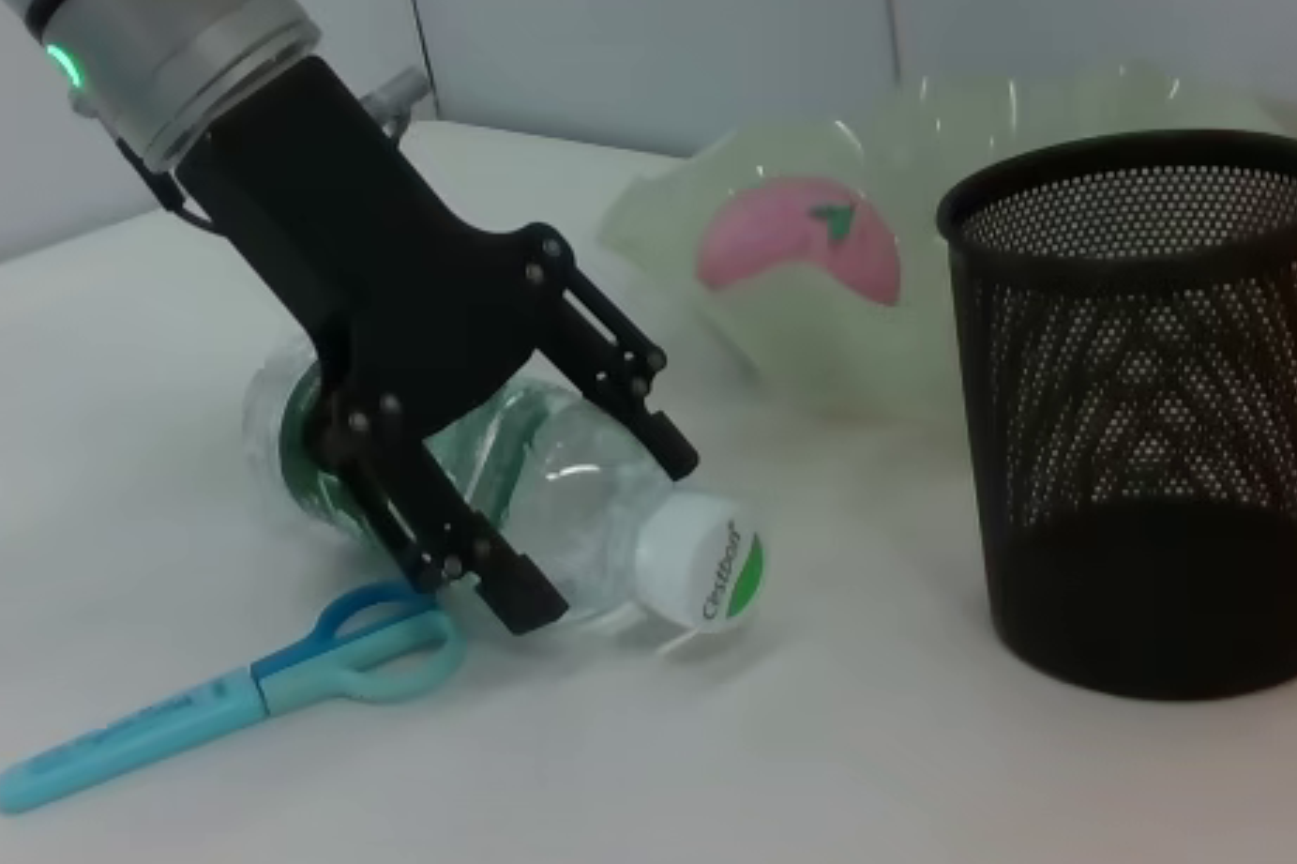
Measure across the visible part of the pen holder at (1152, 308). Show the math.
Real size ≈ 12.7 cm
Edges: (1144, 136), (1148, 696)
Size in pixels = √((1148 - 1144)² + (696 - 136)²) = 560 px
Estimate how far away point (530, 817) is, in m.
0.381
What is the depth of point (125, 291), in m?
0.834
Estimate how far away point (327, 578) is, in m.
0.508
